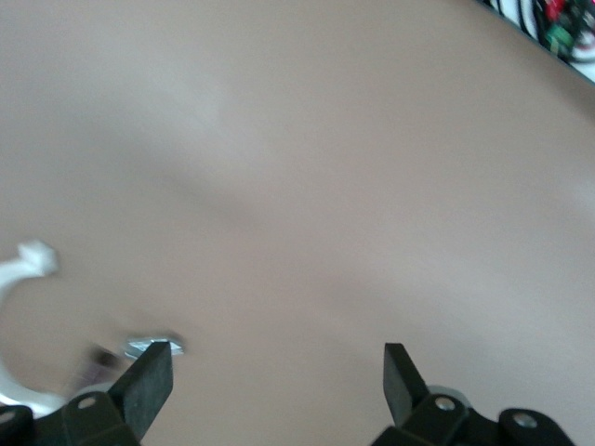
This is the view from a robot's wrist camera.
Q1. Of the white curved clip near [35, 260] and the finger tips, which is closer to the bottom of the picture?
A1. the finger tips

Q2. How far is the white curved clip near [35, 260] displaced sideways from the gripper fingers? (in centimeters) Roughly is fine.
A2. left 28 cm

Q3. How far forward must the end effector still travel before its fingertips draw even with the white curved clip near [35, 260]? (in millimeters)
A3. approximately 229 mm

